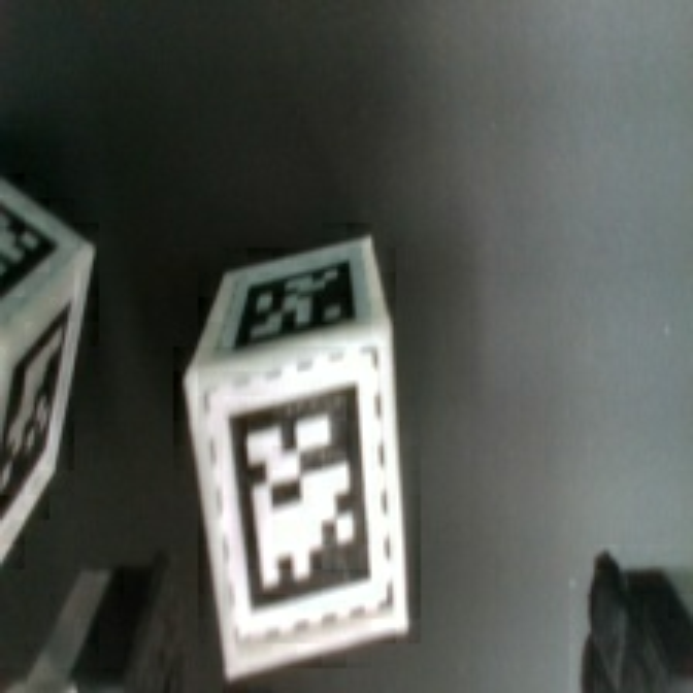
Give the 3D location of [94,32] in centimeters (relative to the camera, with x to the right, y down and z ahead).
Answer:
(-4.8, -3.2, 9.1)

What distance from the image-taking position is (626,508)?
119 millimetres

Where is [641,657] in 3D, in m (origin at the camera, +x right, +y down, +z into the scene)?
(0.041, 0.025, 0.070)

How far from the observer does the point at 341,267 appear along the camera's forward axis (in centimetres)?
9.3

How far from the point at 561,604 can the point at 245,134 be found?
0.099 m

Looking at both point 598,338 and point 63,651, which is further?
point 598,338

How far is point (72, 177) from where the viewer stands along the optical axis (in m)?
0.095

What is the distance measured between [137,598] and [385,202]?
0.061 meters

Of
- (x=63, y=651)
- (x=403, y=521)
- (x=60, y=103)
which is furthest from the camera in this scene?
(x=403, y=521)

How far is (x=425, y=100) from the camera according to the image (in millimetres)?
97

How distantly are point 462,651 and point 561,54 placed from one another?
0.082m

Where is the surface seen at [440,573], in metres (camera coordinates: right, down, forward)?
(0.022, 0.032, 0.119)

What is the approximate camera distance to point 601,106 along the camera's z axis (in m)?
0.100

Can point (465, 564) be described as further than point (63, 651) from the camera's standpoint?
Yes

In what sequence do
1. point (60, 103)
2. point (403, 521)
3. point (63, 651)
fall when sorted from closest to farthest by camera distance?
point (63, 651), point (60, 103), point (403, 521)

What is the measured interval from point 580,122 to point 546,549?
57 millimetres

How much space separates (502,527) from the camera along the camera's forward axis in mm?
117

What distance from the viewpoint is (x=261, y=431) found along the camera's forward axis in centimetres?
7.5

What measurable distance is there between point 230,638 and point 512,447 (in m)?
0.067

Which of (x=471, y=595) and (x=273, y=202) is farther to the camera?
(x=471, y=595)

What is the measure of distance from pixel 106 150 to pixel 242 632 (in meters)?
0.058

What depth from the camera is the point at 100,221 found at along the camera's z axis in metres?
0.097

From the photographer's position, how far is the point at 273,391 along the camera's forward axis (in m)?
0.073
